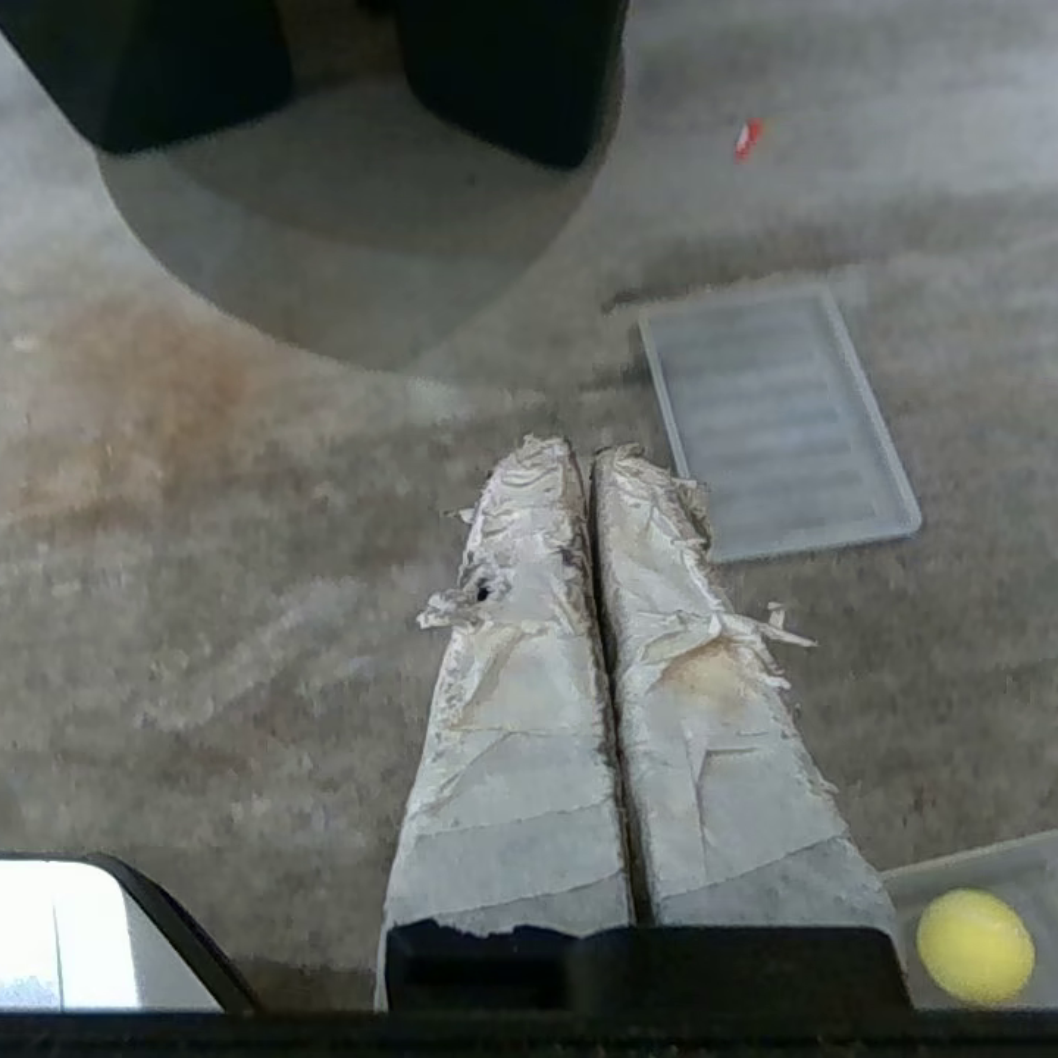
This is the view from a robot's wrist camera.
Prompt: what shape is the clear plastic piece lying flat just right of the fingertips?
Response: it's a flat rectangle with a raised rim.

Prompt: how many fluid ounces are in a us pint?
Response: 16 fluid ounces

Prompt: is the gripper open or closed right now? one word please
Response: closed

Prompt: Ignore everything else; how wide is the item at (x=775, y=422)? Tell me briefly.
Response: About 18.6 cm.

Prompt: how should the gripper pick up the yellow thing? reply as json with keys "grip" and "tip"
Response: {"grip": "gentle, from both sides", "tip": "center it between the fingers so it doesn't roll away"}

